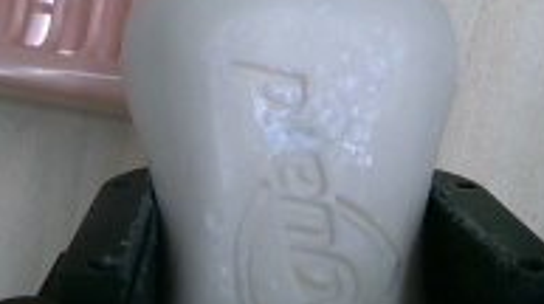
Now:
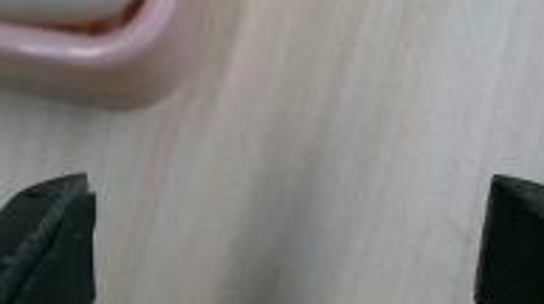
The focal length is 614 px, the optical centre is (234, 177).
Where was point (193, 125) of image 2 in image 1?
hidden
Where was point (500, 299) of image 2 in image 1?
on the gripper
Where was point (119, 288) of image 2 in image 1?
out of view
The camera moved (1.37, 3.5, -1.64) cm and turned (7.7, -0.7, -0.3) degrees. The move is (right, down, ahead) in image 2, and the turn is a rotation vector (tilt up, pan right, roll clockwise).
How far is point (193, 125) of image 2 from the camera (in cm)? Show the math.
Same point in image 1: hidden, so can't triangulate
Depth ≈ 16.9 cm
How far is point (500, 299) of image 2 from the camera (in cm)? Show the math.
Same point in image 1: it moves with the camera, so can't triangulate
Depth ≈ 9.6 cm
